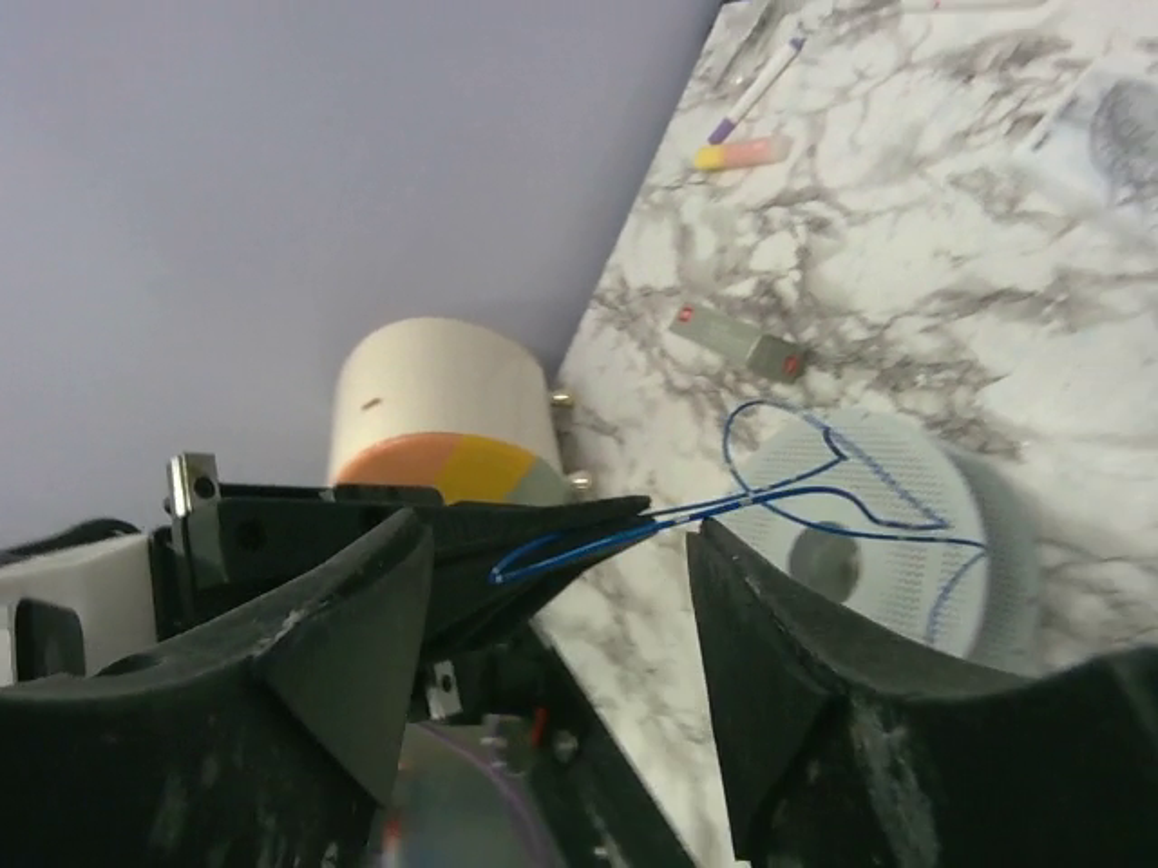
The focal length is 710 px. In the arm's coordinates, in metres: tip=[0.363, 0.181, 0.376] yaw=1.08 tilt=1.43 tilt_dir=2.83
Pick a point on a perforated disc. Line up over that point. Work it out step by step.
Perforated disc: pixel (887, 579)
Spot straight below the gripper: (1146, 680)
Gap right in the picture ~ -0.089 m
Gap up in the picture ~ 0.061 m
Picture right, in the arm's axes = (cos(yaw), sin(yaw)) = (cos(1.08), sin(1.08)) = (0.471, 0.882)
Picture up, in the arm's axes = (-sin(yaw), cos(yaw)) = (-0.882, 0.471)
Move = gap right * picture right + gap up * picture up = -0.089 * (0.471, 0.882) + 0.061 * (-0.882, 0.471) = (-0.096, -0.050) m
Target = tip + move = (0.363, 0.181) + (-0.096, -0.050) = (0.267, 0.131) m
Distance to move = sqrt((-0.096)**2 + (-0.050)**2) = 0.108 m
Lined up to begin with (within 0.02 m)? 0.108 >= 0.02, so no
